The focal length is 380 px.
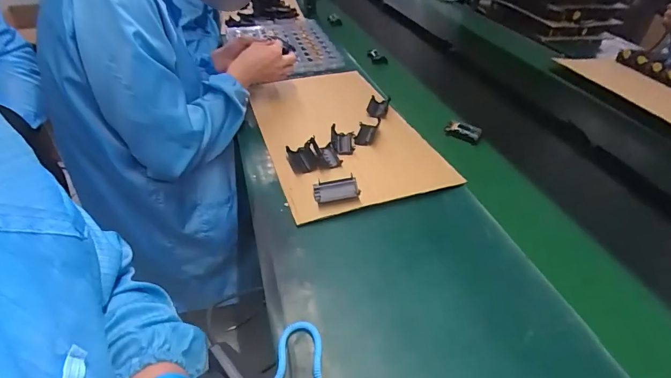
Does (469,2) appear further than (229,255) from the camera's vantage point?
Yes

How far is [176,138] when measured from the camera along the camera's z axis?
2.131 ft

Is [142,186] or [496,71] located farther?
[496,71]

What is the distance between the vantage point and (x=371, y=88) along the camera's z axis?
899 millimetres

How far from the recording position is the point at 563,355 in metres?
0.419

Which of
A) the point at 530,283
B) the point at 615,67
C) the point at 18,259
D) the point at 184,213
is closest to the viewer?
the point at 18,259

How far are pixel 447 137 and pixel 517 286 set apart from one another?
1.299 feet

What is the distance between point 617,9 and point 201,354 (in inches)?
67.25

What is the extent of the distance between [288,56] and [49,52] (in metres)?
0.430

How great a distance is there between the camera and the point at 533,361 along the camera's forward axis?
41.7 cm

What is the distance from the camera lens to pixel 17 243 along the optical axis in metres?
0.213

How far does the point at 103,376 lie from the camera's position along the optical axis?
248 mm

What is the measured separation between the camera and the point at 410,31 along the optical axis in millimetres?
1302

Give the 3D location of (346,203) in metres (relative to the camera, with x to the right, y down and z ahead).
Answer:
(0.017, 0.023, 0.601)

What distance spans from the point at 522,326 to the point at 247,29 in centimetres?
117.9

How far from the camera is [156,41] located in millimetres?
618

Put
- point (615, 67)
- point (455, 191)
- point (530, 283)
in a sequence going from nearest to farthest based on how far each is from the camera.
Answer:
point (530, 283) < point (455, 191) < point (615, 67)

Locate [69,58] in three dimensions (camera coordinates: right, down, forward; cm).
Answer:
(-41.9, -20.6, 60.0)

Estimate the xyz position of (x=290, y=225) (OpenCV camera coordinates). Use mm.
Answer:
(-69, 55, 581)

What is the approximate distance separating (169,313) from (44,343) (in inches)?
5.90

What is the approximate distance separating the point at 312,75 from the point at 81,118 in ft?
1.823

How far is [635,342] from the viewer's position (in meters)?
0.452

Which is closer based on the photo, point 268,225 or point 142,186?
point 268,225
